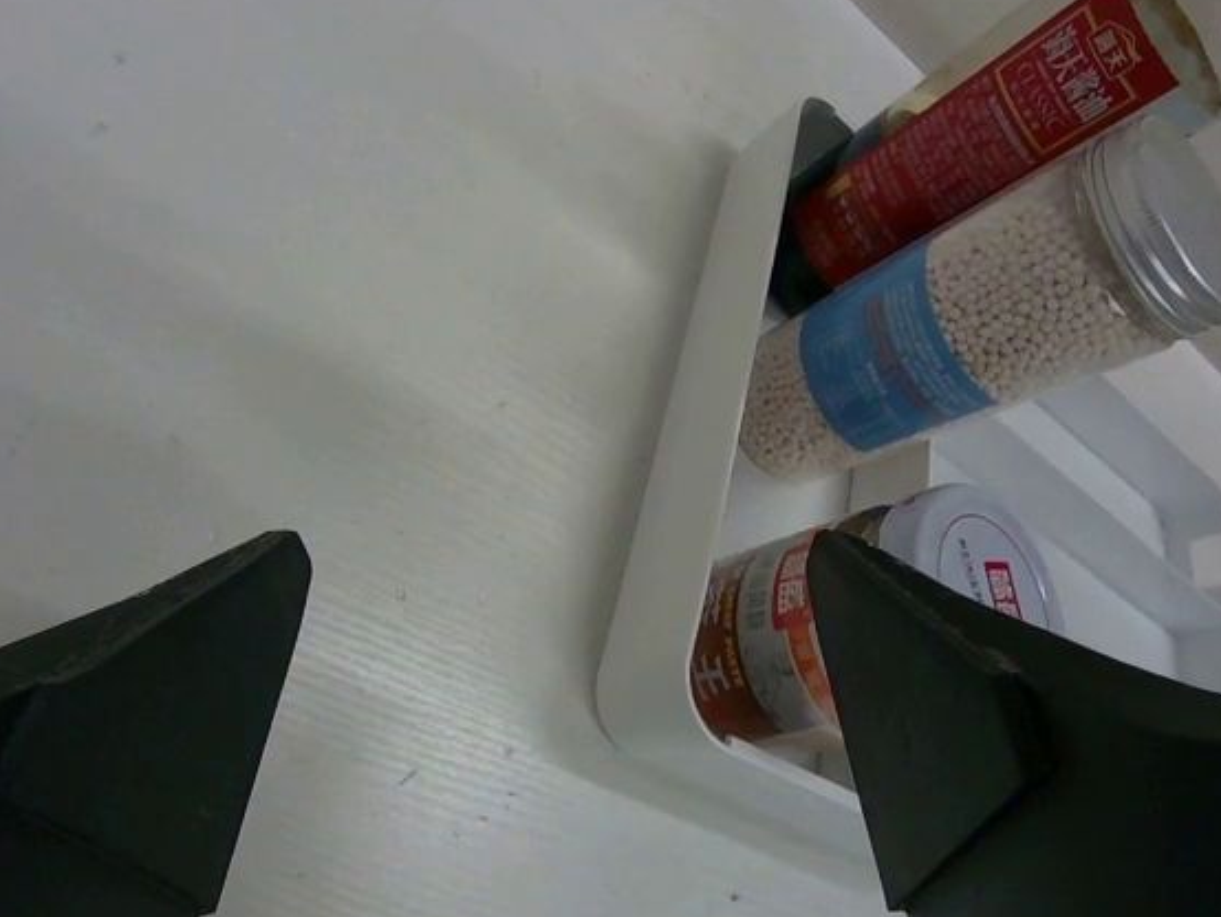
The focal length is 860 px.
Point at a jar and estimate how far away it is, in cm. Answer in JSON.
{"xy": [1105, 261], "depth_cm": 21.2}
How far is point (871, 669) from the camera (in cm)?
11.9
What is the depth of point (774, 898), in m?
0.260
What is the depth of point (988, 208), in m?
0.246
